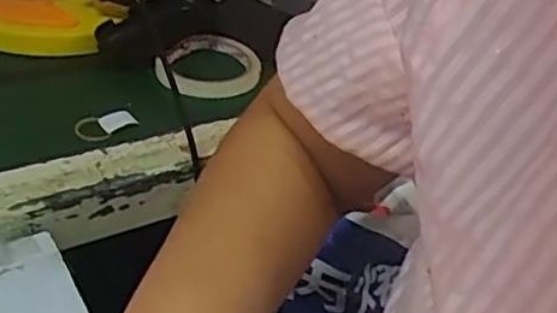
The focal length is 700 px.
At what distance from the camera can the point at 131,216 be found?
19.79 inches

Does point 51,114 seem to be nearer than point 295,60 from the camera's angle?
No

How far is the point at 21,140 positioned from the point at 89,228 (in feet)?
0.361

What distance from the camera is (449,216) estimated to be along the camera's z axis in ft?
0.789

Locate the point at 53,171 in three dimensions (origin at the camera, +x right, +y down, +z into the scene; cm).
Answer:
(-15.7, 1.0, 48.2)

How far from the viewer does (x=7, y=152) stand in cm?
53.7

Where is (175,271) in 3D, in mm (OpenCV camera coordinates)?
(-47, 52, 317)

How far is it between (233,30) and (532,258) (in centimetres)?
59.0

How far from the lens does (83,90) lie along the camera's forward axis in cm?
60.2

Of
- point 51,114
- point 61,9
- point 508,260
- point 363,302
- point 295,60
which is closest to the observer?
point 508,260

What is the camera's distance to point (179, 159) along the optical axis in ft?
1.668

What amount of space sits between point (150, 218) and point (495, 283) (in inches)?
13.02

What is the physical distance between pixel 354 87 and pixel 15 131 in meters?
0.333

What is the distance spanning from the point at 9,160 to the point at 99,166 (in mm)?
93

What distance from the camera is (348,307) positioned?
0.706 m

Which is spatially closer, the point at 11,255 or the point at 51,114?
the point at 11,255

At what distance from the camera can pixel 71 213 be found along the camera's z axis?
1.544ft

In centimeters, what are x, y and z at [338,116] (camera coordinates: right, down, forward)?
(2.8, -1.9, 32.8)

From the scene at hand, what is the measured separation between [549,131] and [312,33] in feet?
0.470

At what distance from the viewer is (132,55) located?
0.652 m

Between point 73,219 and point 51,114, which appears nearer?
point 73,219

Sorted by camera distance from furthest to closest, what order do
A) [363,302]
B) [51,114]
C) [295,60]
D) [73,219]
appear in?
[363,302]
[51,114]
[73,219]
[295,60]

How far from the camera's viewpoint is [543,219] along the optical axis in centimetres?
21.5
